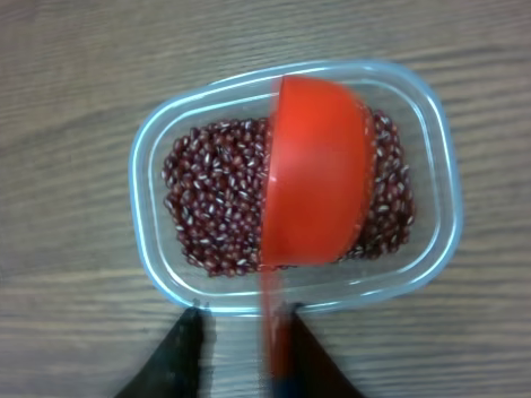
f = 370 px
Looking at the image, is the bowl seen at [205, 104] situated on the gripper's left or right? left
What forward advance puts the fingertips level with the bowl, in m? Number only. 0.118
